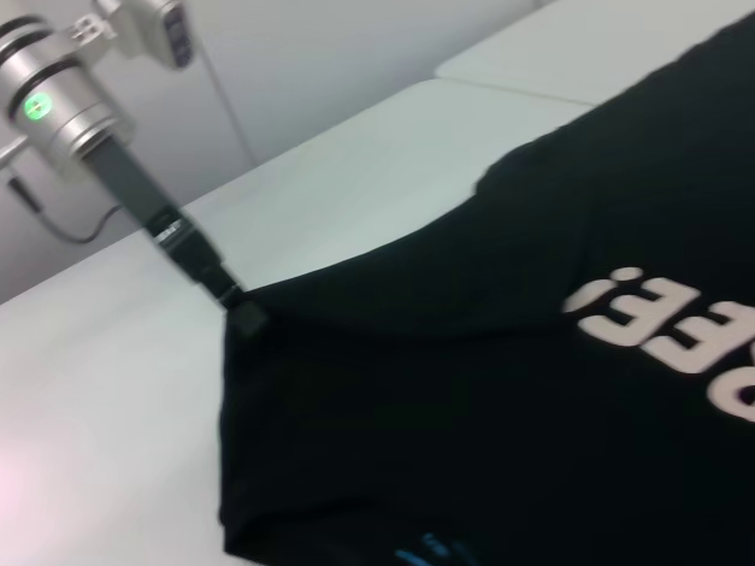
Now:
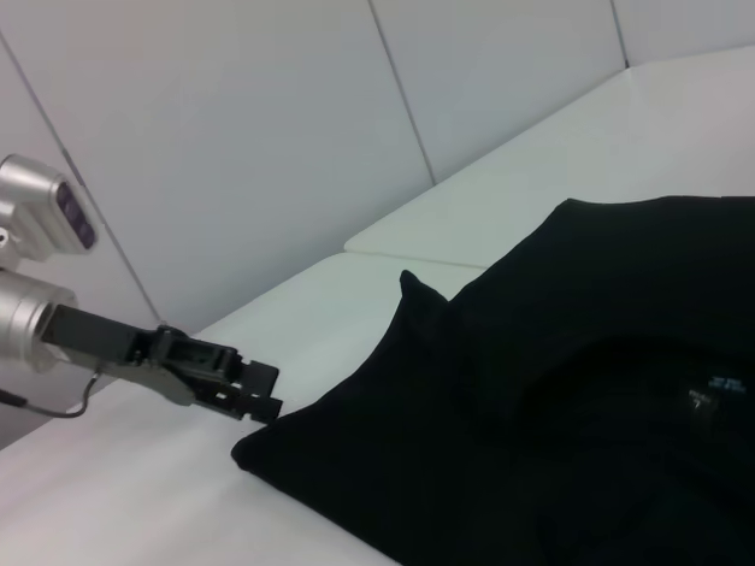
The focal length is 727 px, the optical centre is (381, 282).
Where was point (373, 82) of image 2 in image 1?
out of view
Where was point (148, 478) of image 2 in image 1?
hidden
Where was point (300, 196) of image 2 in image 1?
[388, 15]
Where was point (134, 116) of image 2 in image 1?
out of view
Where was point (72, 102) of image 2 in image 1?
out of view
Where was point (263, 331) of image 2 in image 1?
[345, 158]
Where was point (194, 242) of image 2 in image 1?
[277, 60]
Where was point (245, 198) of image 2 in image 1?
[330, 14]
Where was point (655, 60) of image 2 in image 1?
out of view
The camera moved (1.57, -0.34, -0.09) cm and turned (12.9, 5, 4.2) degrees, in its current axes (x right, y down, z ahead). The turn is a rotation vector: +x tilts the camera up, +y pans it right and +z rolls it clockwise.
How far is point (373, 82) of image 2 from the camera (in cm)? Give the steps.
Match in image 1: out of view, so can't triangulate
Depth ~ 90.7 cm
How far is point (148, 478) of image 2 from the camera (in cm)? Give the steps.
Match in image 1: hidden, so can't triangulate
Depth ~ 53.3 cm
